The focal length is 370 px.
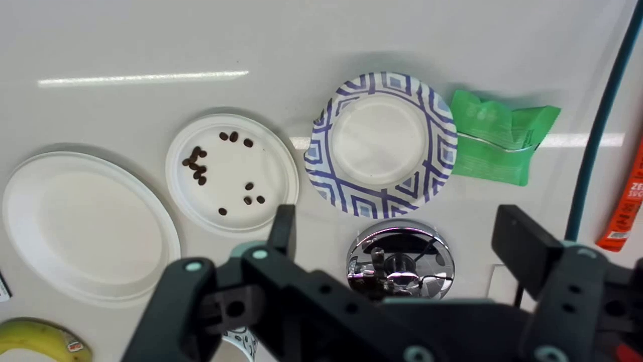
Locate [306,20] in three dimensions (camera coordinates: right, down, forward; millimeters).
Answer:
(-17, -152, 348)

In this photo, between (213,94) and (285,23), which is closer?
(285,23)

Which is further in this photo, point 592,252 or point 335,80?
point 335,80

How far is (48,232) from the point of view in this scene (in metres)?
0.473

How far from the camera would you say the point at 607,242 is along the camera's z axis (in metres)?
0.404

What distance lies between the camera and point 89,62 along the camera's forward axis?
38.0 cm

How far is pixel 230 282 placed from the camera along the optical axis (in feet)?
0.363

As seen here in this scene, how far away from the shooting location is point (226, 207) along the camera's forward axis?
433mm

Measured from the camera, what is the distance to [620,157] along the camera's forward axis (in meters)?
0.375

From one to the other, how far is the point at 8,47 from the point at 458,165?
1.577 ft

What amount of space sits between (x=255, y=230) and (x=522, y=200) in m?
0.302

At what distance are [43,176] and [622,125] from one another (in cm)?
62.7

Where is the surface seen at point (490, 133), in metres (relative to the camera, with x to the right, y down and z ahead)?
(0.160, -0.047, 0.357)

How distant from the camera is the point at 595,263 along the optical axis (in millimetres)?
111

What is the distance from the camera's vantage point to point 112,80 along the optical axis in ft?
1.266

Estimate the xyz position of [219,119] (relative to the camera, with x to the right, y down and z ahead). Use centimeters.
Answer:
(-10.9, -6.5, 38.2)

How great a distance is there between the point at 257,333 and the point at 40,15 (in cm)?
42.0

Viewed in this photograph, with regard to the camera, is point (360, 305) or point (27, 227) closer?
point (360, 305)

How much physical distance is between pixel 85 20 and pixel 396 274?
16.52 inches

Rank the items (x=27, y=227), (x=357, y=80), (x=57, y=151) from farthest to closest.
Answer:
(x=27, y=227) > (x=57, y=151) > (x=357, y=80)

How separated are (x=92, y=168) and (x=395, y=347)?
446 mm

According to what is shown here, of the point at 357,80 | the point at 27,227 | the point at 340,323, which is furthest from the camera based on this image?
the point at 27,227

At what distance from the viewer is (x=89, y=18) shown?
1.192 ft
